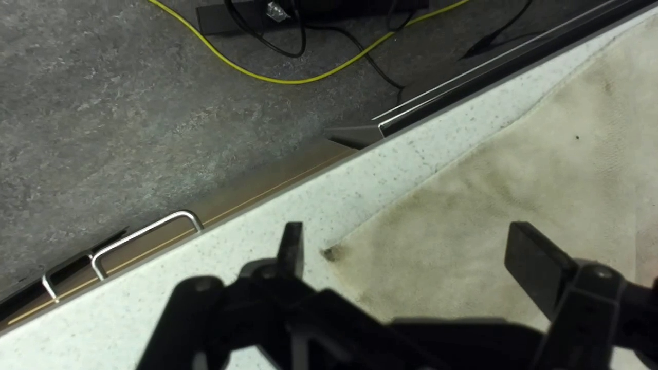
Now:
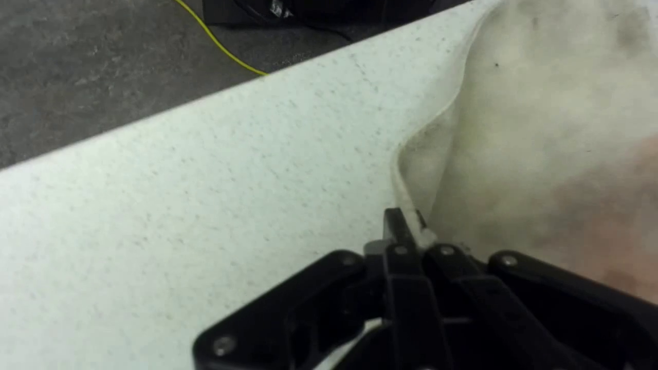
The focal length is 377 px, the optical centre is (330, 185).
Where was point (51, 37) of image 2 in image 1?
[46, 64]
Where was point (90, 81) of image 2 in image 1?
[92, 104]
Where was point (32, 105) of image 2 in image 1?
[38, 135]
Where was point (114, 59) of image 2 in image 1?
[113, 80]
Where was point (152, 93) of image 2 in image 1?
[156, 110]
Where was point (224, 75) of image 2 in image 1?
[226, 84]
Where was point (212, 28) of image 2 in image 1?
[208, 37]
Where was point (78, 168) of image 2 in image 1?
[163, 277]
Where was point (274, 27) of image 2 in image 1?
[270, 30]
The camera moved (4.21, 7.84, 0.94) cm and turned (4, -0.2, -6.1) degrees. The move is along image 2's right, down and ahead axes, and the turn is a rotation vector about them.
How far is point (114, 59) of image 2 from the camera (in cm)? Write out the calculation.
Match in image 1: (113, 80)
Lens distortion: small
With the camera's turn undone = (113, 80) rotated by (-4, 0.2, 6.1) degrees = (130, 86)
Shift in y = 86 - 59 = 27 px
Pixels from centre = 86 - 185 = -99 px
Depth = (focal length · move down - pixels from centre · move ahead) / shift = (377 · 7.84 - (-99) · 0.94) / 27 = (2955.68 - (-93.06)) / 27 = 3048.74 / 27 = 112.9 cm
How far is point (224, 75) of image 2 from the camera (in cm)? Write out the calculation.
Match in image 1: (226, 84)
Lens distortion: small
With the camera's turn undone = (226, 84) rotated by (-4, 0.2, 6.1) degrees = (239, 102)
Shift in y = 102 - 75 = 27 px
Pixels from centre = 102 - 185 = -83 px
Depth = (focal length · move down - pixels from centre · move ahead) / shift = (377 · 7.84 - (-83) · 0.94) / 27 = (2955.68 - (-78.02)) / 27 = 3033.7 / 27 = 112.4 cm
